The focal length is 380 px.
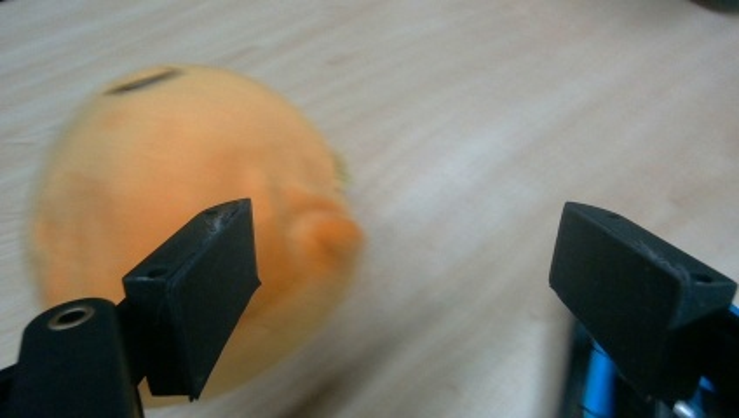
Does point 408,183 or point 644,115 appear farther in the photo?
point 644,115

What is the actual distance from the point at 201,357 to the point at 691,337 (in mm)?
89

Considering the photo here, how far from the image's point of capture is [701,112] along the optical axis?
10.13 inches

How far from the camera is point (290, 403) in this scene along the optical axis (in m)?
0.177

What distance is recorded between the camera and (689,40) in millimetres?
294

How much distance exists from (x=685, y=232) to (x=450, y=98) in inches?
6.42

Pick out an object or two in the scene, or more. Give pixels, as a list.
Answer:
- orange toy (173, 173)

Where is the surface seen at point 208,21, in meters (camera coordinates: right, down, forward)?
(-0.138, -0.161, 0.323)

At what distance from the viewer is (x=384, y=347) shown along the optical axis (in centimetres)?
18.8

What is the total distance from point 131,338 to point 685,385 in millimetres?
99

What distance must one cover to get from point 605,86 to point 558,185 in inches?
3.97

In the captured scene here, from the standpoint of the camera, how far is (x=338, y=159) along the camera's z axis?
0.805 feet

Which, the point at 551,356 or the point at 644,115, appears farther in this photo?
the point at 644,115

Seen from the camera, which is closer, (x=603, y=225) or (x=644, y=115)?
(x=603, y=225)

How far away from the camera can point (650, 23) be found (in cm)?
30.5

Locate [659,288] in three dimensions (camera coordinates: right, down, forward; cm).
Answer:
(5.2, 1.4, 6.8)

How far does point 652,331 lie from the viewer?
6.9 cm

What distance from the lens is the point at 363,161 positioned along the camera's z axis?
24.4 cm
